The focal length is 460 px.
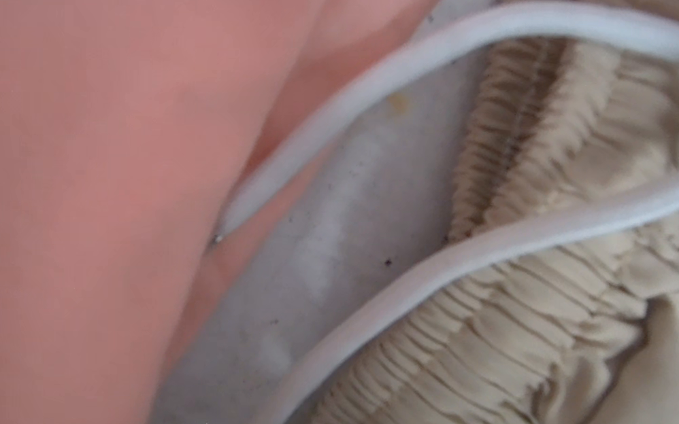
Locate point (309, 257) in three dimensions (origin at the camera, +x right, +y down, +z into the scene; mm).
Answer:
(-6, 8, 90)

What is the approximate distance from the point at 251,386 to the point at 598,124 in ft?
0.258

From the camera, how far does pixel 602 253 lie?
0.082 m

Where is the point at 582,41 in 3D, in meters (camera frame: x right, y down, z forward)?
(0.041, -0.027, 0.079)

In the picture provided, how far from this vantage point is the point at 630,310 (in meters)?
0.085

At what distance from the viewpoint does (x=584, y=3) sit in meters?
0.078

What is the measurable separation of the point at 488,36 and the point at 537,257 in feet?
0.123

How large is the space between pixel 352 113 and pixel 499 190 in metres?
0.029

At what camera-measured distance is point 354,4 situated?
0.075m

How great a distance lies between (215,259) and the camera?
79 mm

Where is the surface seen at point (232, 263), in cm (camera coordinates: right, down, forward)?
(-1.9, 0.9, 8.2)

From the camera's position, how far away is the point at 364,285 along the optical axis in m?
0.095

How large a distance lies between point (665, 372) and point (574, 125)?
0.046m

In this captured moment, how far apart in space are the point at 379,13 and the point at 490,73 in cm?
2.6

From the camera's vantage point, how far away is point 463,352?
0.276ft

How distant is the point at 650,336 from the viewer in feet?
0.284

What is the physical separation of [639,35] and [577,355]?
0.053 m

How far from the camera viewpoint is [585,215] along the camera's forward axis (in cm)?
7.8
